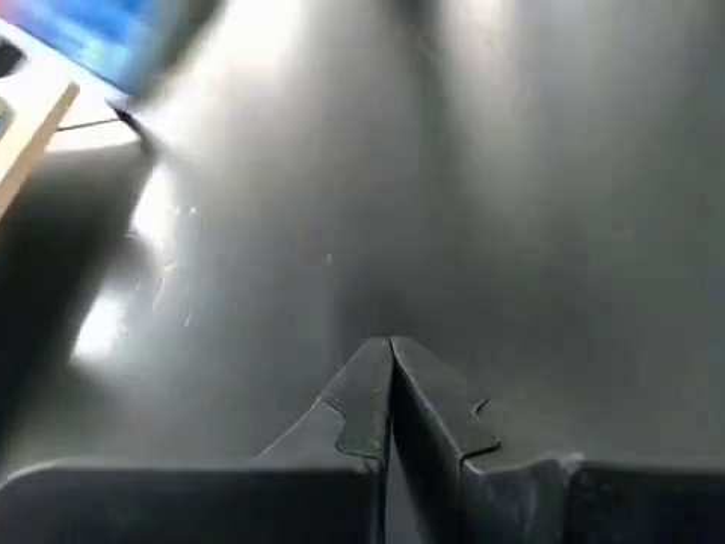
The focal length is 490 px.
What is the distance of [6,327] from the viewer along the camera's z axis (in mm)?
266

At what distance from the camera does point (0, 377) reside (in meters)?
0.246

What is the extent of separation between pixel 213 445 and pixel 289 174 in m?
0.145

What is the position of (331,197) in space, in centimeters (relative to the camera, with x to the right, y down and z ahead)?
(-1.6, -3.8, 24.9)

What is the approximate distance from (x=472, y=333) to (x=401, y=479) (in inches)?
2.35

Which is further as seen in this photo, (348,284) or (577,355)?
(348,284)

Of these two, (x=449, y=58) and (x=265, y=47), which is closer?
(x=449, y=58)

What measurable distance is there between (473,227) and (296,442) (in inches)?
6.64

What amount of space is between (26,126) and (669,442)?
369mm

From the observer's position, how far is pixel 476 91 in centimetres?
26.3

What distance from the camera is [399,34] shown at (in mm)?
313

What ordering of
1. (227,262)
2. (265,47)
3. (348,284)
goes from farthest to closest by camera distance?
(265,47)
(227,262)
(348,284)

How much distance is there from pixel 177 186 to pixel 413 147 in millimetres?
142

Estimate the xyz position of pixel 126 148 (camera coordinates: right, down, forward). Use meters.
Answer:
(-0.162, -0.084, 0.331)

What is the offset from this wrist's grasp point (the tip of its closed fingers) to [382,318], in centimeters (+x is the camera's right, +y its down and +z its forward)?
(0.1, -0.1, 9.3)

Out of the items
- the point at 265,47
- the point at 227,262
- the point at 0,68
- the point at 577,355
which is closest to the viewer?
the point at 577,355

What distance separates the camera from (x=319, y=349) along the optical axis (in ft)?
0.665

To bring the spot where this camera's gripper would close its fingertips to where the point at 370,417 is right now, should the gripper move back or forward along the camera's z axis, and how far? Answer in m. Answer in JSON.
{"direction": "back", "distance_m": 0.041}

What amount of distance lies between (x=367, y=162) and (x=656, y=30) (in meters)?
0.159

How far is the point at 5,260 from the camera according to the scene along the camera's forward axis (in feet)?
0.985

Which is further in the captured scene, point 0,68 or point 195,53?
point 0,68

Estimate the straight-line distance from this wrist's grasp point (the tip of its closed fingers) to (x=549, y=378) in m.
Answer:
0.086

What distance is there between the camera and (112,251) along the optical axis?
0.275m

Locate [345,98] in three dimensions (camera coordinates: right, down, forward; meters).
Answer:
(-0.011, -0.102, 0.291)

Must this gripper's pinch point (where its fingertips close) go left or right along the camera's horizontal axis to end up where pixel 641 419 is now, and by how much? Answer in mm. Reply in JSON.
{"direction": "right", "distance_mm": 82}

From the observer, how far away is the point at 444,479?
0.068 m

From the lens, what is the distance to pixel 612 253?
19.0cm
